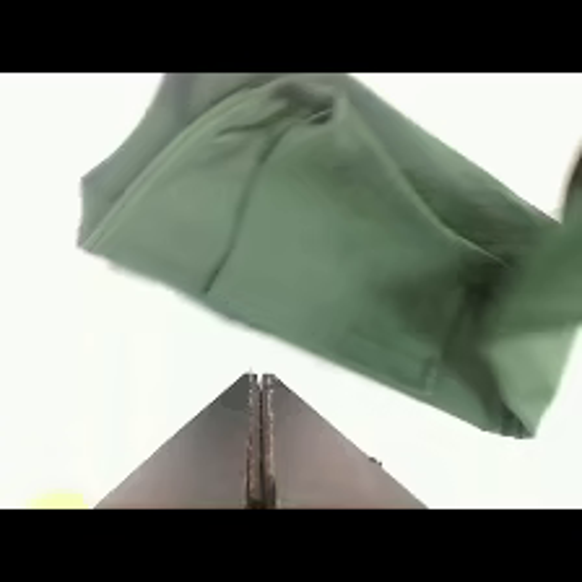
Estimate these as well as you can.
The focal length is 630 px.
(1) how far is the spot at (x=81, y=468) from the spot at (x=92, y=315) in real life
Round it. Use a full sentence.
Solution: The estimated distance from the spot at (x=81, y=468) to the spot at (x=92, y=315) is 8 centimeters.
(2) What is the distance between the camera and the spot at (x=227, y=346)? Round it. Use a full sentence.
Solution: Seen from the camera, the spot at (x=227, y=346) lies at a depth of 37 centimeters.
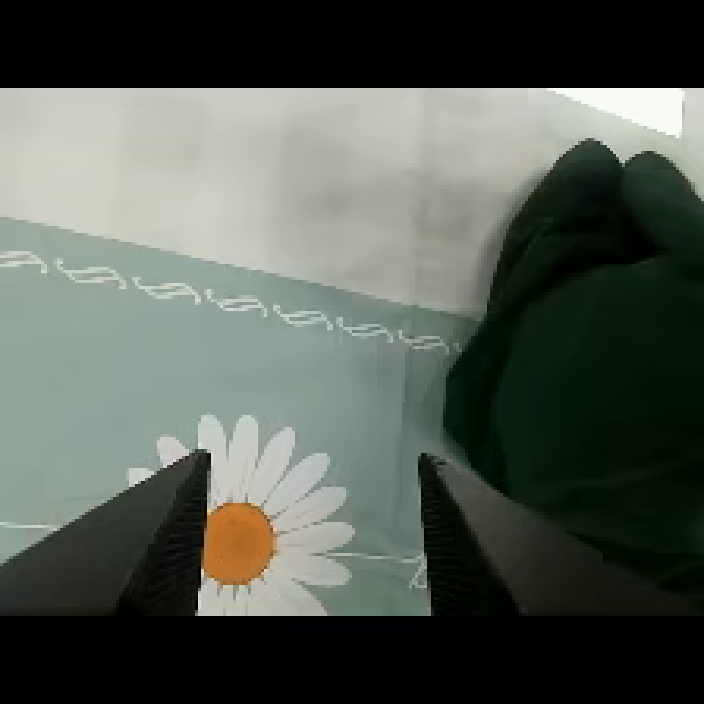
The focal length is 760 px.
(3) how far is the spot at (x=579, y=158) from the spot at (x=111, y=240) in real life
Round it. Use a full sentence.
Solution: The estimated distance from the spot at (x=579, y=158) to the spot at (x=111, y=240) is 27 centimeters.
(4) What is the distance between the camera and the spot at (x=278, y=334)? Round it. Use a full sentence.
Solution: Seen from the camera, the spot at (x=278, y=334) lies at a depth of 37 centimeters.
